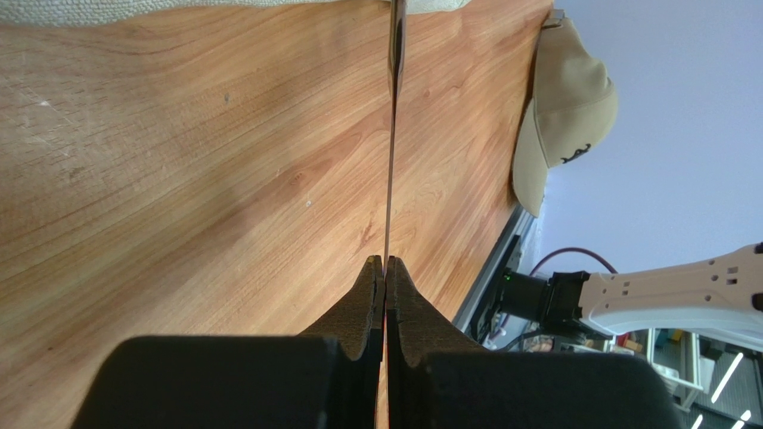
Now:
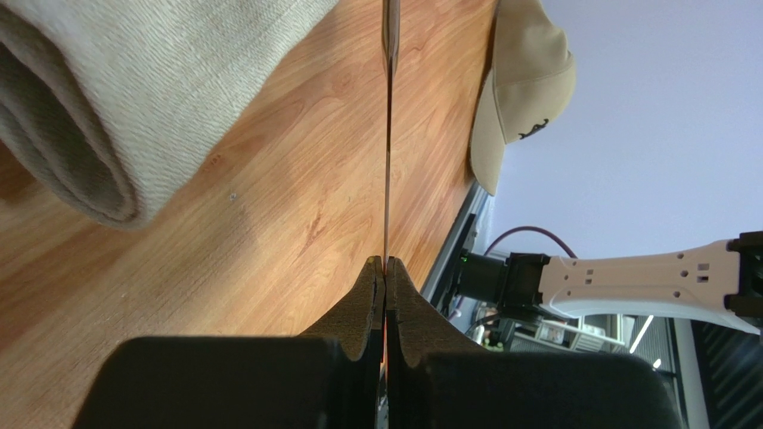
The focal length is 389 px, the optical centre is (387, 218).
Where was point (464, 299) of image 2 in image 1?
[509, 317]
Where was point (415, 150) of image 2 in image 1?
[456, 173]
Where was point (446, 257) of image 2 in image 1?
[489, 274]
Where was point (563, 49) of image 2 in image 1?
[602, 78]
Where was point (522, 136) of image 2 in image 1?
[564, 160]
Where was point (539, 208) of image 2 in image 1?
[588, 231]
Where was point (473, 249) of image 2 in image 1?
[518, 269]
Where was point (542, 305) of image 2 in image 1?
[582, 319]
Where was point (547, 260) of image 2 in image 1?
[587, 276]
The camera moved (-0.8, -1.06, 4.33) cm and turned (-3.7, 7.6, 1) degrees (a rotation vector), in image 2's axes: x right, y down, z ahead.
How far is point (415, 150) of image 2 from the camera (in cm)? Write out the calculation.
Same point in image 1: (456, 173)
Lens distortion: small
Corrected for the turn = (456, 173) rotated by (3.7, -7.6, -1) degrees = (403, 147)
Disparity in x = 403 - 415 = -12 px
Pixels from centre = 403 - 387 = 16 px
Depth = (focal length × move right - pixels from centre × move ahead) / disparity = (389 × (-0.8) - 16 × 4.33) / (-12) = (-311.2 - 69.28) / (-12) = -380.48 / (-12) = 31.7 cm
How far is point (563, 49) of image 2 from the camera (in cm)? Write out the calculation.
Same point in image 1: (602, 78)
Lens distortion: small
Corrected for the turn = (602, 78) rotated by (3.7, -7.6, -1) degrees = (541, 55)
Disparity in x = 541 - 563 = -22 px
Pixels from centre = 541 - 387 = 154 px
Depth = (focal length × move right - pixels from centre × move ahead) / disparity = (389 × (-0.8) - 154 × 4.33) / (-22) = (-311.2 - 666.82) / (-22) = -978.02 / (-22) = 44.5 cm
